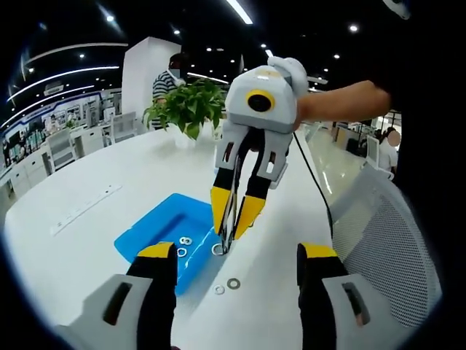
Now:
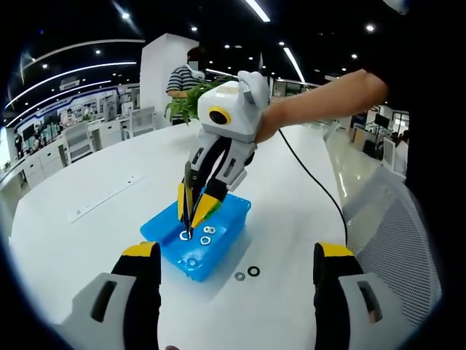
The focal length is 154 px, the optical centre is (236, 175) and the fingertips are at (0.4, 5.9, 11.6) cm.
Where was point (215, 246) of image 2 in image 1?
[194, 258]
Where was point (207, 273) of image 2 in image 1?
[186, 287]
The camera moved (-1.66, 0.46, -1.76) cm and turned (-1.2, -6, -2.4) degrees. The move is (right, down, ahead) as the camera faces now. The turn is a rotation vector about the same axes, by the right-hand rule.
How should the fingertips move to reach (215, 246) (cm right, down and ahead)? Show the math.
In image 1: (194, 258)
Lens distortion: too large to triangulate
Depth ~ 19.2 cm
Right of the camera ~ -2.7 cm
Down from the camera ~ 9.7 cm
Offset = (right, down, depth) - fingertips = (-2.7, 9.7, 19.2) - (0.4, 5.9, 11.6) = (-3.1, 3.8, 7.6) cm
Between the fingers? no
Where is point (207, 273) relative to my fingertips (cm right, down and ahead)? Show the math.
In image 1: (186, 287)
Lens distortion: too large to triangulate
Depth ~ 19.1 cm
Right of the camera ~ -4.1 cm
Down from the camera ~ 14.5 cm
Offset = (right, down, depth) - fingertips = (-4.1, 14.5, 19.1) - (0.4, 5.9, 11.6) = (-4.5, 8.6, 7.5) cm
Between the fingers? no
